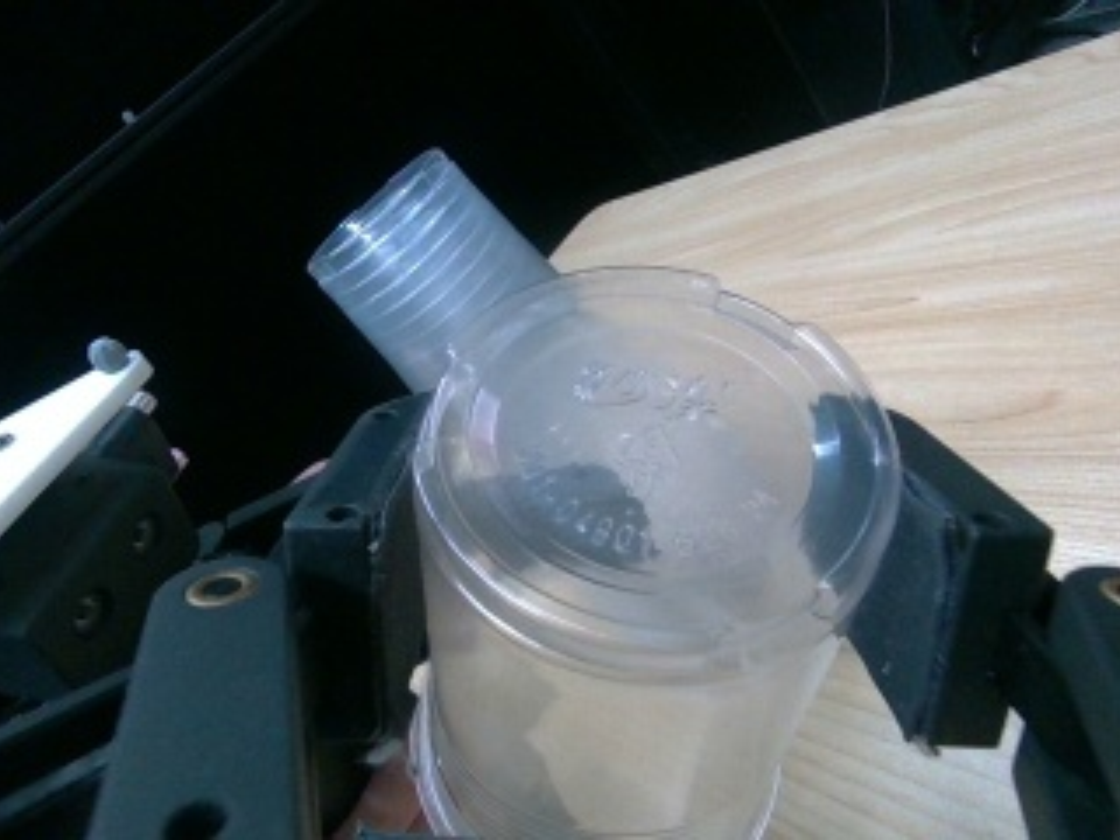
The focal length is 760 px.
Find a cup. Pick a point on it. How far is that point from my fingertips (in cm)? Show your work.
Where the fingertips would meet: at (612, 463), depth ≈ 11.2 cm
Cup: at (652, 509), depth ≈ 8.7 cm
Forward = object depth - fingertip depth = 8.7 - 11.2 = -2.5 cm
Right of the fingertips ≈ 0.3 cm
Down from the fingertips ≈ 0.4 cm
Straight-line distance = √(forward² + right² + down²) = √((-2.5)² + 0.3² + 0.4²) = 2.5 cm
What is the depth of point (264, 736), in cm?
5.4
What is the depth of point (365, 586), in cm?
7.8
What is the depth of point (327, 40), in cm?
107.0
